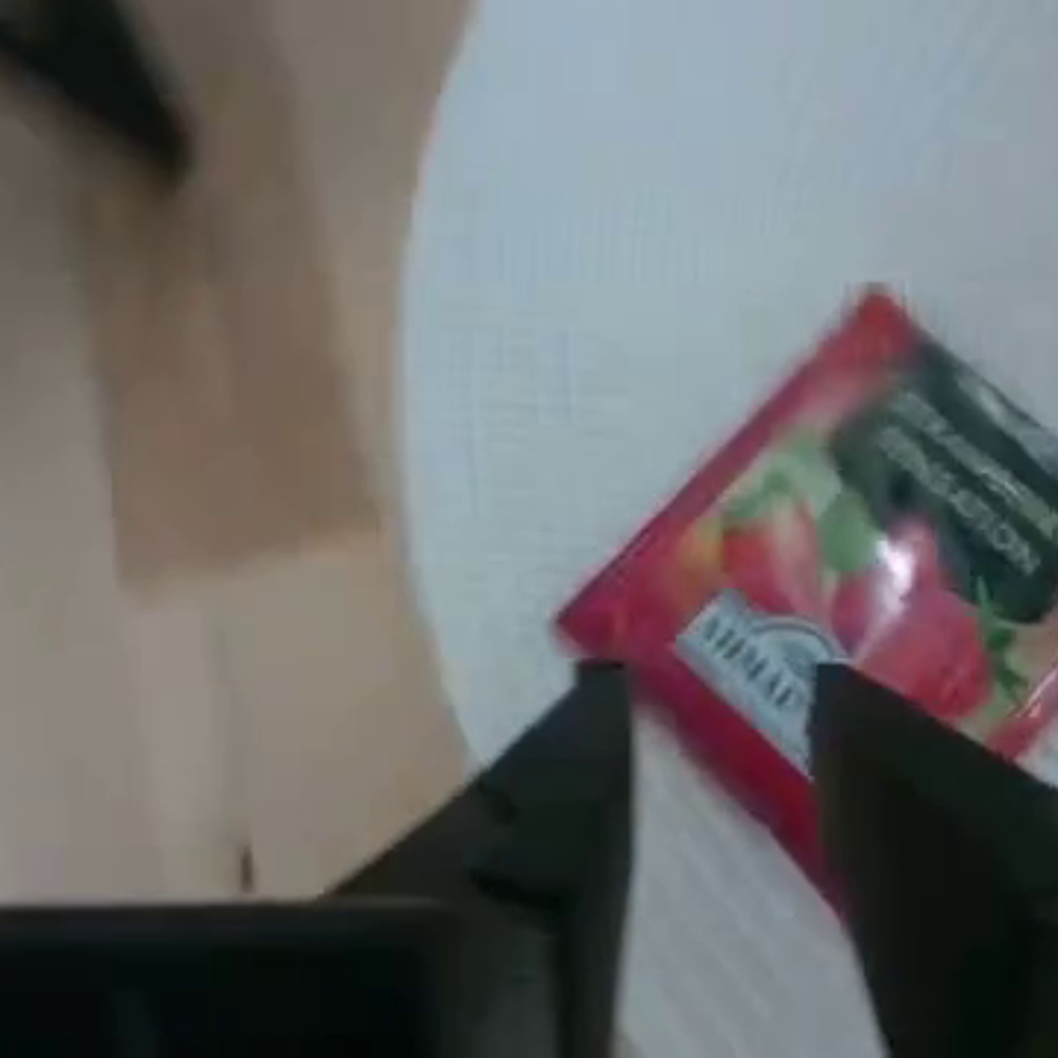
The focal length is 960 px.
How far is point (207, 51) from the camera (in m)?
0.184
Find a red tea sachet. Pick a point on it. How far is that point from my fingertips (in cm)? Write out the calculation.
Where the fingertips would meet: pixel (725, 695), depth ≈ 10.9 cm
Red tea sachet: pixel (883, 574), depth ≈ 14.9 cm
Ahead = object depth - fingertip depth = 14.9 - 10.9 = 4.0 cm
Right of the fingertips ≈ 2.8 cm
Down from the fingertips ≈ -1.2 cm
Distance = √(ahead² + right² + down²) = √(4.0² + 2.8² + (-1.2)²) = 5.0 cm
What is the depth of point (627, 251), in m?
0.167
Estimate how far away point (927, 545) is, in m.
0.149
